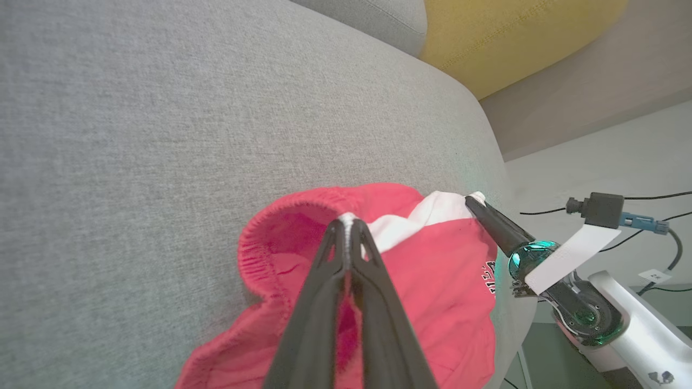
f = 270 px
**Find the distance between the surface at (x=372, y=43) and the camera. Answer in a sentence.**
The surface at (x=372, y=43) has a depth from the camera of 14.4 inches.

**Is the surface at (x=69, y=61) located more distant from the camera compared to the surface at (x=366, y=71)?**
no

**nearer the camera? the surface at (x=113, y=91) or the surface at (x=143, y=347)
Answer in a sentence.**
Comparing the surface at (x=113, y=91) and the surface at (x=143, y=347), the smaller distance from the camera belongs to the surface at (x=143, y=347).

